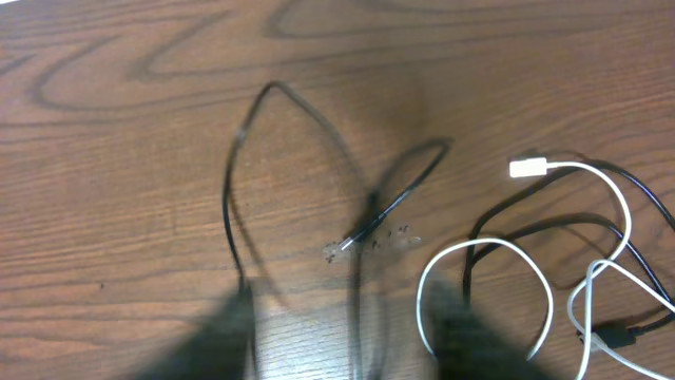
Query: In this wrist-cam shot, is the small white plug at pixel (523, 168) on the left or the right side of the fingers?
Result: Right.
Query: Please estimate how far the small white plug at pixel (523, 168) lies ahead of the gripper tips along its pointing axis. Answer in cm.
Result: 19.6 cm.
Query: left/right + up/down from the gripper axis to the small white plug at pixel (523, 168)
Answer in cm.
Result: Right 15.7 cm, down 3.2 cm.
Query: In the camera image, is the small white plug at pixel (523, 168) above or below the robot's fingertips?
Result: Above.
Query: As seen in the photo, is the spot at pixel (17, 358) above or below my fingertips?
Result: Below.
